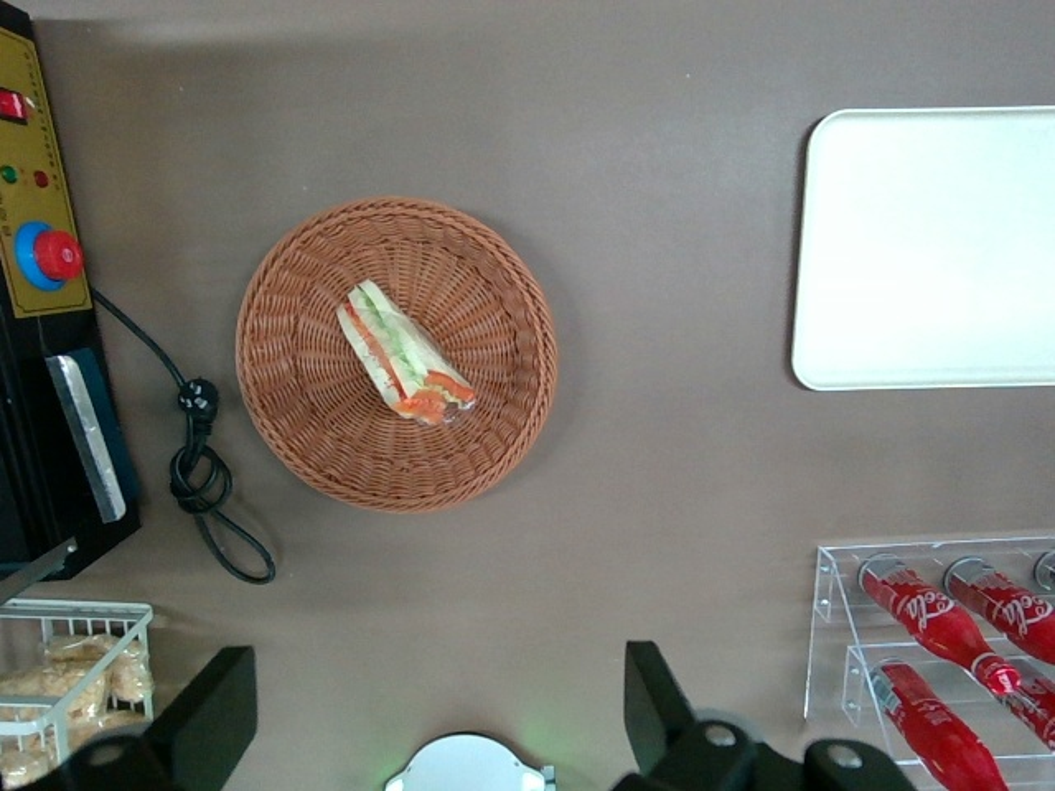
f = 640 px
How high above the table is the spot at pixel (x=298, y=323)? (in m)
0.020 m
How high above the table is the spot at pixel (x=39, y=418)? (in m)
0.124 m
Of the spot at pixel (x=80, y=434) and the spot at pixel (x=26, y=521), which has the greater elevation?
the spot at pixel (x=26, y=521)
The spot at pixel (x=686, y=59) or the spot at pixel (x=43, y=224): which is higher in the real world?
the spot at pixel (x=43, y=224)
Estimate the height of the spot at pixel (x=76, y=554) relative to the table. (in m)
0.113 m
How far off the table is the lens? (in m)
0.634 m
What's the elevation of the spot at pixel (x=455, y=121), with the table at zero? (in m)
0.000 m
